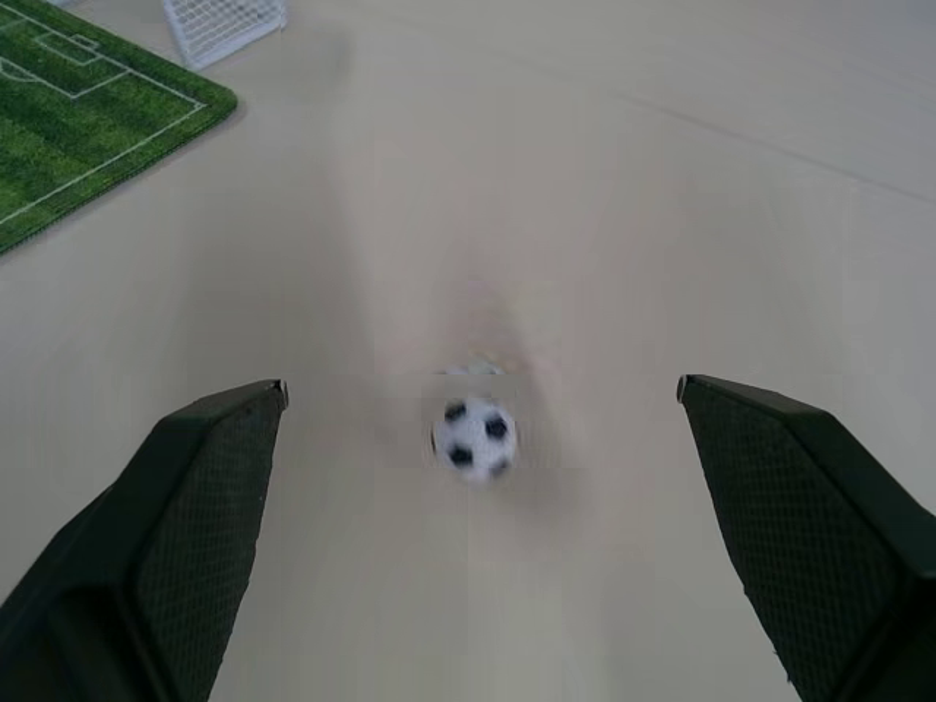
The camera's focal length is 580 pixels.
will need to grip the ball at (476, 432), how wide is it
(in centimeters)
2.5 centimeters
